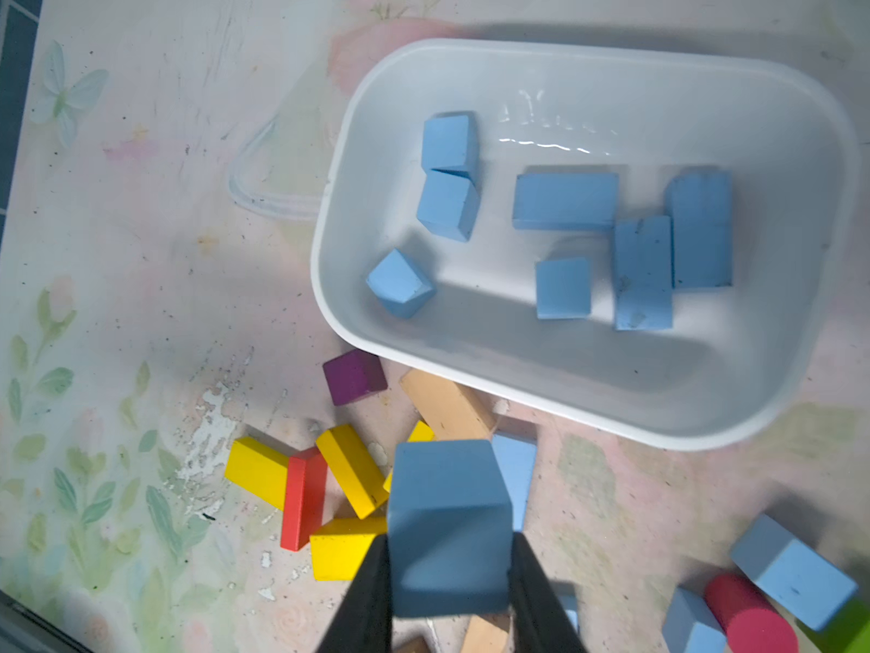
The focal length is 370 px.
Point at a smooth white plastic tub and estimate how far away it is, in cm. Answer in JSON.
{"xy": [326, 238], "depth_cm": 22.0}
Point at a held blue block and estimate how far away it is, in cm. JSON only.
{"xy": [448, 526], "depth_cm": 7.8}
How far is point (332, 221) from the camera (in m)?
0.22
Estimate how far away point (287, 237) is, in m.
0.30
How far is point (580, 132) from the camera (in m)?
0.23
